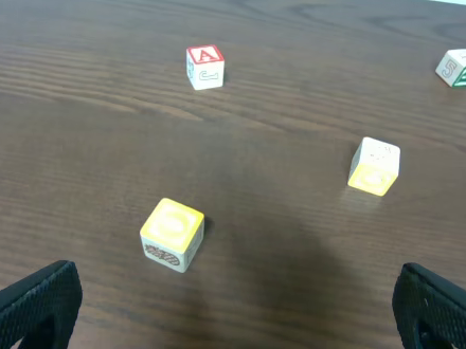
The gap from the gripper tips to the yellow block at (172, 225) is around 11.8 centimeters.
